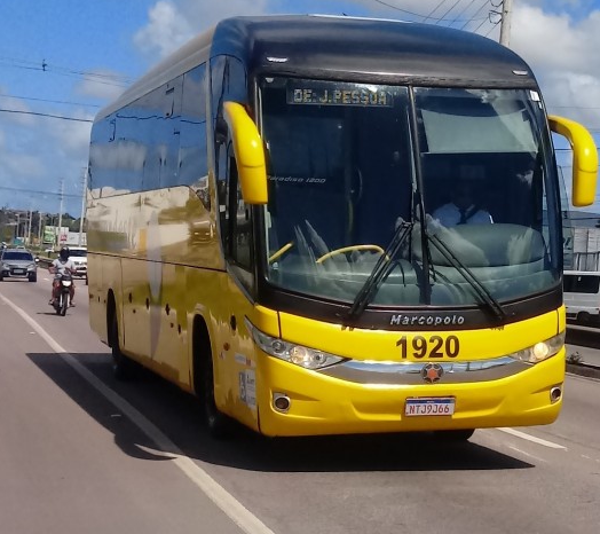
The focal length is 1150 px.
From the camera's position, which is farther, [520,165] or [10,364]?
[10,364]

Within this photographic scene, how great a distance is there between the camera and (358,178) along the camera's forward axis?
887cm

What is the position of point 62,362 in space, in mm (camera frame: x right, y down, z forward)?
(-3622, 1457, 17573)

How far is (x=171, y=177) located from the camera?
1215 cm

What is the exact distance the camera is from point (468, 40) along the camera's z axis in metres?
9.85

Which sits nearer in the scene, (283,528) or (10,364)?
(283,528)

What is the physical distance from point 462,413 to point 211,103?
3620mm

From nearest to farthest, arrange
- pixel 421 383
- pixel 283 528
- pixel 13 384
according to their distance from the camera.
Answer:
pixel 283 528, pixel 421 383, pixel 13 384

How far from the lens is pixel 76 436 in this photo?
426 inches

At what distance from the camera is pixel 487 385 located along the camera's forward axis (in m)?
8.83

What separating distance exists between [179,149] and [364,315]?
13.0 feet

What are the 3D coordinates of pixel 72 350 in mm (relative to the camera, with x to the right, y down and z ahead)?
(-3901, 1424, 19778)

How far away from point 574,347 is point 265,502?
670 inches

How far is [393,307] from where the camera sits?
862cm

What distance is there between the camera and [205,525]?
7.40 m

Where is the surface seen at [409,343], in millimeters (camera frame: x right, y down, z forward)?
(818, 570, 8602)

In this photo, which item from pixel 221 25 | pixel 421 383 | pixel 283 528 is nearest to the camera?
pixel 283 528

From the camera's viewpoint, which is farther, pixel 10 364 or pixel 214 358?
pixel 10 364

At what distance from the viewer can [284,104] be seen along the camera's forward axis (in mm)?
8980

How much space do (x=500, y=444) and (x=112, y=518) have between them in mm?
4621

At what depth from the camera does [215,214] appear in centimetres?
990

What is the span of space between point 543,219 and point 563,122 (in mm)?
884

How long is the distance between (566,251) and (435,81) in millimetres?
1740
